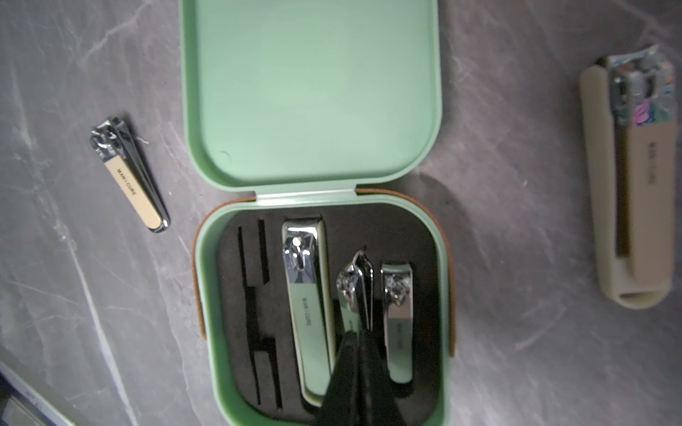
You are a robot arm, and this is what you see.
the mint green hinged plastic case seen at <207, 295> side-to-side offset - 0.067 m left
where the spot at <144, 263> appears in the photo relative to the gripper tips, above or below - above
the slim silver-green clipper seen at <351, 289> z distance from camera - 0.101 m
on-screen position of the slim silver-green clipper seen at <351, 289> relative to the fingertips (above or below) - above
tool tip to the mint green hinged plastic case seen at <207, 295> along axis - 0.024 m
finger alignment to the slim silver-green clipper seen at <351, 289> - 0.002 m right, then 0.015 m up
